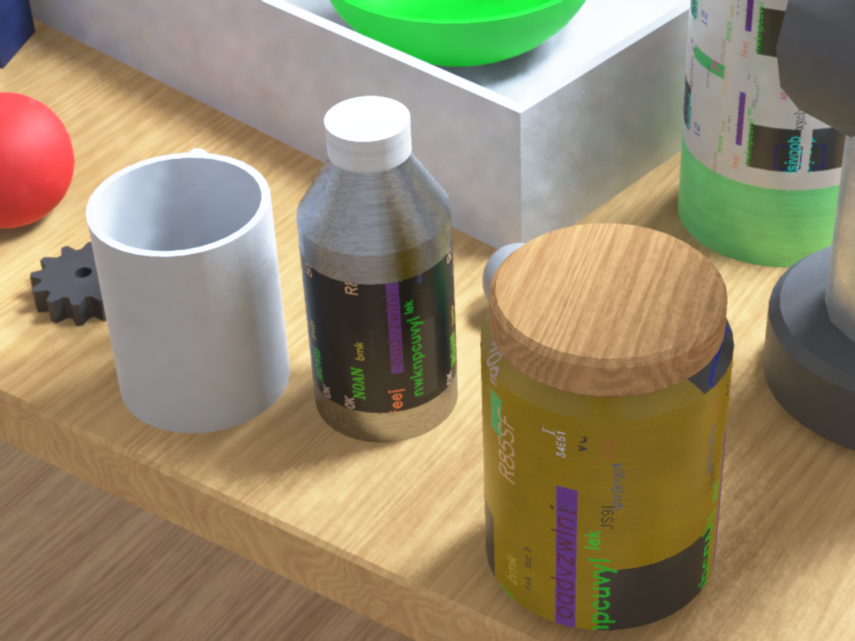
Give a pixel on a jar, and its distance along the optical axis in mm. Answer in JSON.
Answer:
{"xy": [604, 424], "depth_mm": 521}

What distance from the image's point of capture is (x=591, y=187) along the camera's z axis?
772mm

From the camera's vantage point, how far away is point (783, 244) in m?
0.735

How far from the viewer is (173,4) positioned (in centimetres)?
84.7

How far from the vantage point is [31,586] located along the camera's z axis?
1.808m

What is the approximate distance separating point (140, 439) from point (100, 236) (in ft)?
0.284

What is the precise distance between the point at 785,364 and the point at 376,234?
16.6cm

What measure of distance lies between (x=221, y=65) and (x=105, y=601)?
105.6 cm

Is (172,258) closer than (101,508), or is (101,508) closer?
(172,258)

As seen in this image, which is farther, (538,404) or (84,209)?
(84,209)

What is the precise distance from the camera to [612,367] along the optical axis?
0.512 meters

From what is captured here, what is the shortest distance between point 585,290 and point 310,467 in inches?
6.40

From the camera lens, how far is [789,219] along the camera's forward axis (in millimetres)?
727

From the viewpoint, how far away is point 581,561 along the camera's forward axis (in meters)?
0.559

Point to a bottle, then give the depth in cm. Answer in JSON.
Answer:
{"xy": [378, 279], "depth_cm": 61.6}

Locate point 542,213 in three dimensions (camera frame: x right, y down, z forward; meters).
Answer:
(0.050, -0.047, 0.751)

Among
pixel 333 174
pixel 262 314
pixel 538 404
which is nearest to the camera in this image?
pixel 538 404

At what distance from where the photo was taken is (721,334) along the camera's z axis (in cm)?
53.3

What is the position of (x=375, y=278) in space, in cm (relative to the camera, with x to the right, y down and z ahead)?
(-1.9, -1.5, 61.6)
